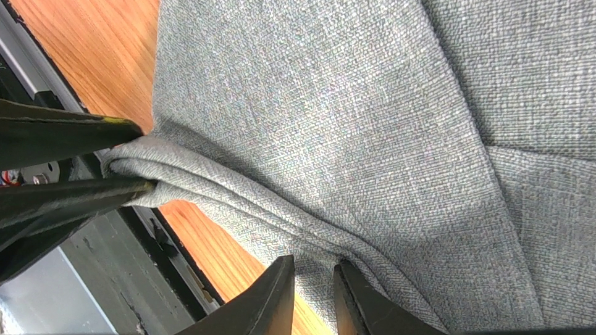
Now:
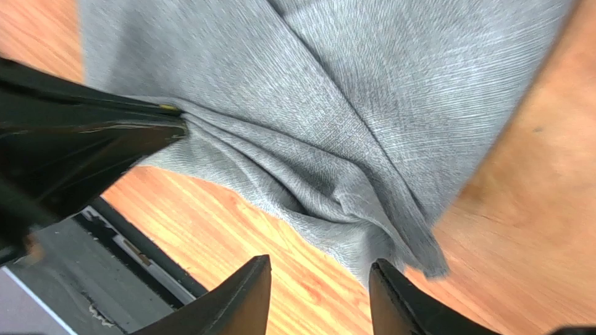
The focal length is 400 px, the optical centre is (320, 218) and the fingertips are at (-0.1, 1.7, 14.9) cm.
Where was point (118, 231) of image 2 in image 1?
[180, 251]
